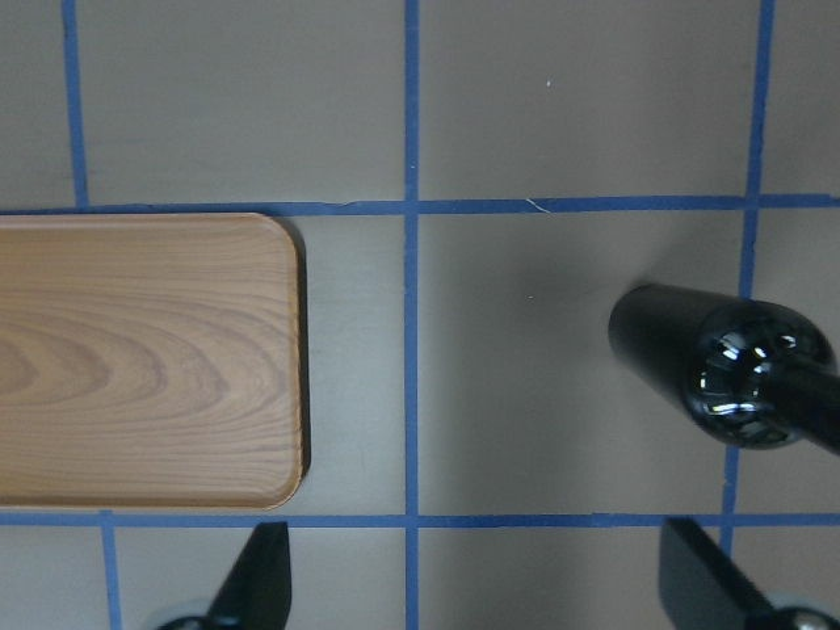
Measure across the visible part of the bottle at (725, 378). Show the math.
Actual size ~ 7.0 cm
Edge pixels: (716, 436), (738, 298)
Size in the image = sqrt((738 - 716)**2 + (436 - 298)**2) = 140 px
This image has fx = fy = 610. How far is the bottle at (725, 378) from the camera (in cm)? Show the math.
Distance = focal length * actual size / size in the image = 610 * 7.0 / 140 = 30.5 cm
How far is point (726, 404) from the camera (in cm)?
28.5
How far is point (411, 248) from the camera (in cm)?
44.6
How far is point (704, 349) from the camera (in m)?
0.295
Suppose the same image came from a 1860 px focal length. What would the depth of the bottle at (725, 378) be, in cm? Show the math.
Distance = focal length * actual size / size in the image = 1860 * 7.0 / 140 = 93.0 cm
